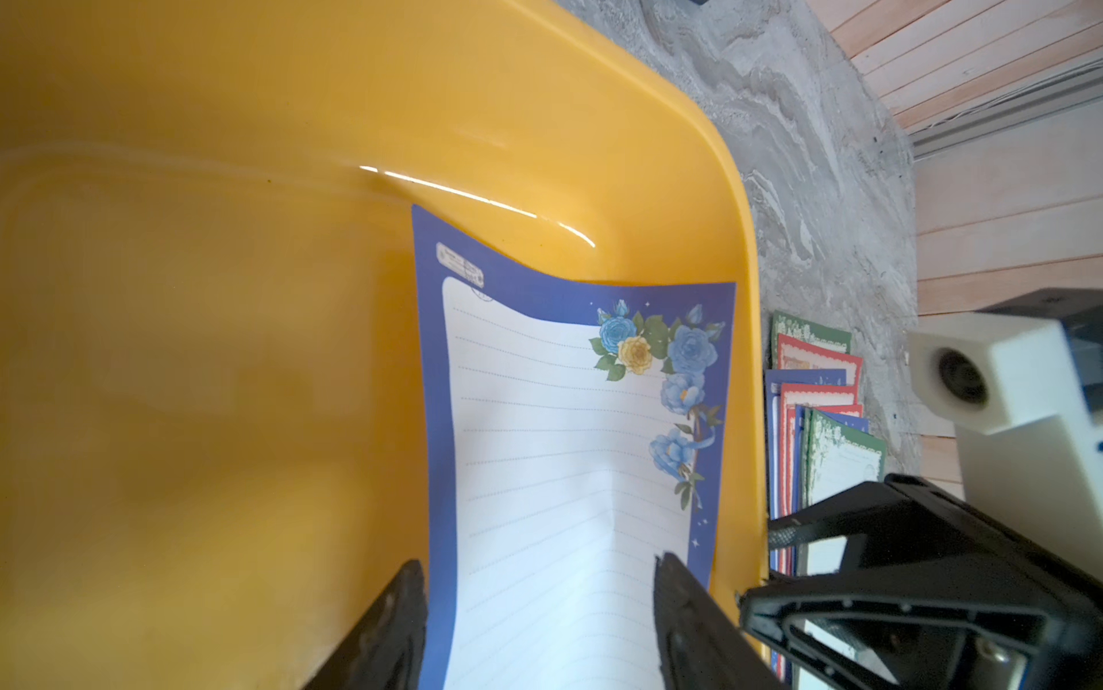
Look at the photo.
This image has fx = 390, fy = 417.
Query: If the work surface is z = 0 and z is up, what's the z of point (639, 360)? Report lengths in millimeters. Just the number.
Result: 25
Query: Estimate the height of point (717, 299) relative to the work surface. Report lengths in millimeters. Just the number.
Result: 57
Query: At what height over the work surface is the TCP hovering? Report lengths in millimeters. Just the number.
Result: 64
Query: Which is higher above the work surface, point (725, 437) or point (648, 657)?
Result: point (725, 437)
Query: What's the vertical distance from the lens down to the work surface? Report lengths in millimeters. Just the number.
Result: 143
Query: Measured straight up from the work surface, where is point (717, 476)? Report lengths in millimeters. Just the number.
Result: 56
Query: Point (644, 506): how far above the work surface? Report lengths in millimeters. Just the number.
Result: 27
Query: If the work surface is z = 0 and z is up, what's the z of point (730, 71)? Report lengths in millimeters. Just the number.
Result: 0
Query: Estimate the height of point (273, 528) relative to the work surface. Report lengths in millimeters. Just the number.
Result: 0
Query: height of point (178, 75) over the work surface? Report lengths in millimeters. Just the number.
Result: 19
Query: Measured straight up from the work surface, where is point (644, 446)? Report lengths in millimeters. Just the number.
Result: 27
